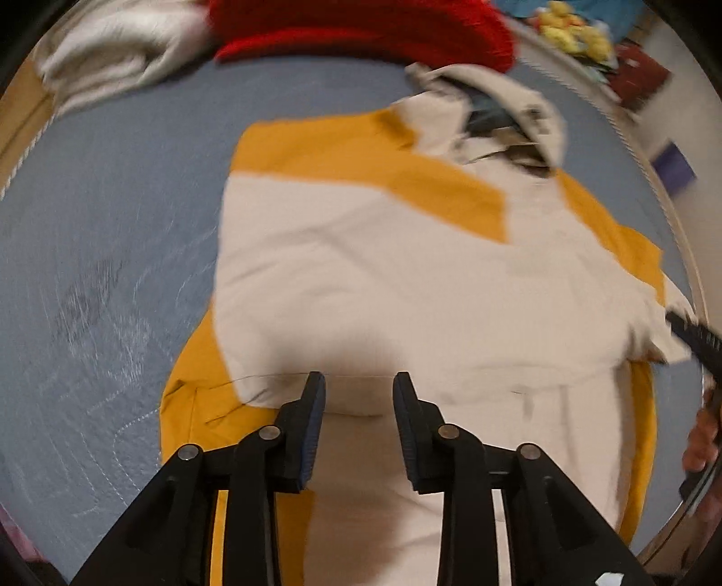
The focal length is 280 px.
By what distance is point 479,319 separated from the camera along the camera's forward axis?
216mm

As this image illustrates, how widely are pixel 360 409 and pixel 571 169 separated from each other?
53.1cm

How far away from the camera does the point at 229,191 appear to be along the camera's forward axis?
212mm

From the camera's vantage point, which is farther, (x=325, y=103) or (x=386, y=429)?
(x=325, y=103)

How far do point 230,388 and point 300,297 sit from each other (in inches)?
3.22

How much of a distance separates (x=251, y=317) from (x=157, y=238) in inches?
5.79

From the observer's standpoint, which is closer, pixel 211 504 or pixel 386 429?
pixel 211 504

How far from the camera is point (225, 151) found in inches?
10.01

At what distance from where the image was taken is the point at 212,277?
0.211m

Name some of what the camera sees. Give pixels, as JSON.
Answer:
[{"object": "blue quilted bed cover", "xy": [113, 225]}]

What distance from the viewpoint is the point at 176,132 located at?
25.7 cm

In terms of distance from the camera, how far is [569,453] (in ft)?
0.582

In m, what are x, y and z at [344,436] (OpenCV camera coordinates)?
(-0.010, 0.089, 0.173)

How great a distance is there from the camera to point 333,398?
0.587 feet

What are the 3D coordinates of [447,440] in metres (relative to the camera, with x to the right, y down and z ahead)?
(0.027, 0.042, 0.074)

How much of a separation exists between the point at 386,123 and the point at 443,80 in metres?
0.162

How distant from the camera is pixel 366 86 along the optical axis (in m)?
0.328

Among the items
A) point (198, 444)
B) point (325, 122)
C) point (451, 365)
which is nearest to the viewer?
point (198, 444)
